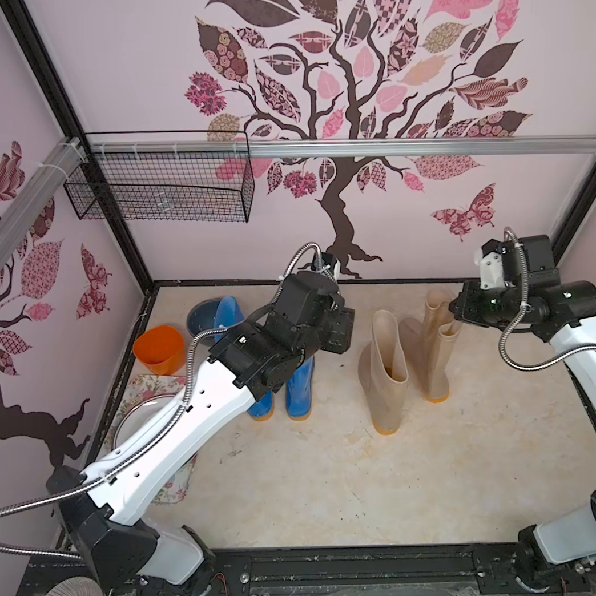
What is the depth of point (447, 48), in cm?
80.9
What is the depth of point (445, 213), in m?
1.13
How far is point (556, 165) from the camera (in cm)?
101.6
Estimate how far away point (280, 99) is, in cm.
87.7
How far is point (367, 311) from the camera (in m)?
0.91
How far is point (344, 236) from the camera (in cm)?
116.3
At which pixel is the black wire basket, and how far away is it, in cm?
(193, 187), 81.6 cm
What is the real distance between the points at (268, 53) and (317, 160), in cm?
24.6
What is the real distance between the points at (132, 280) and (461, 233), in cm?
95.9
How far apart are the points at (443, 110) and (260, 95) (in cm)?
39.5
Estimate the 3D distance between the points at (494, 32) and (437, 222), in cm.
45.3
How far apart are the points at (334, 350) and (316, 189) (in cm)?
57.1
